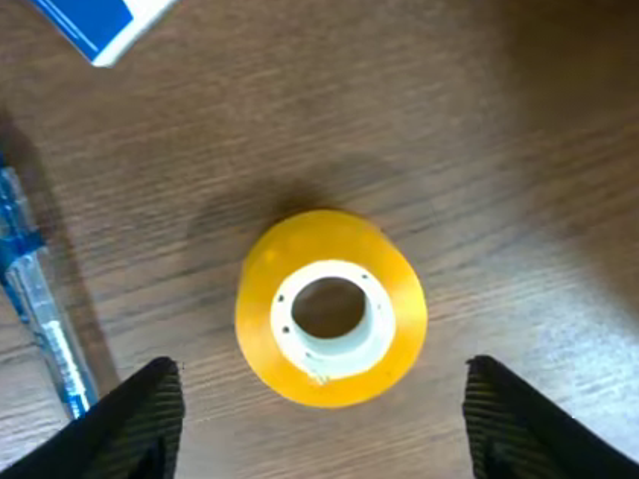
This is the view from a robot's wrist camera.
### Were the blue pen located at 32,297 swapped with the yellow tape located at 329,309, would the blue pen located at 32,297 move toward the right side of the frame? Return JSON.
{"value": "yes"}

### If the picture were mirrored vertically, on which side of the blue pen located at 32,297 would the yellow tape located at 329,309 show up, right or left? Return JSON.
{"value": "right"}

